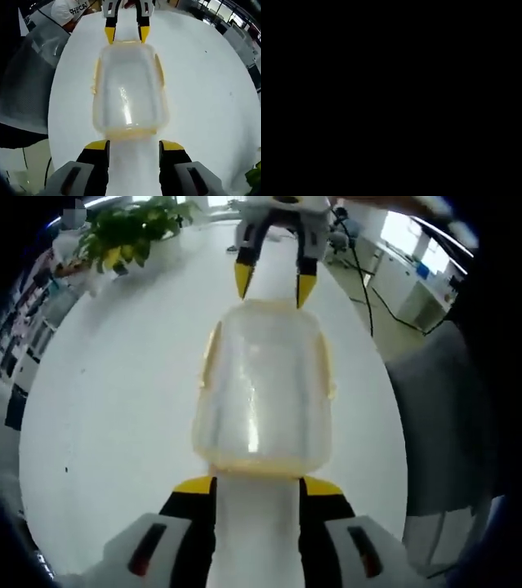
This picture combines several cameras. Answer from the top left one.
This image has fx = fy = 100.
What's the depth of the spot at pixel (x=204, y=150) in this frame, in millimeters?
165
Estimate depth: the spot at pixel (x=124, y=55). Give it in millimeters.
266
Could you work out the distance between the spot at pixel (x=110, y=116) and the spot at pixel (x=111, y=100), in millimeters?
37
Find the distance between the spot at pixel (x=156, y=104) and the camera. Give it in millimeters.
211
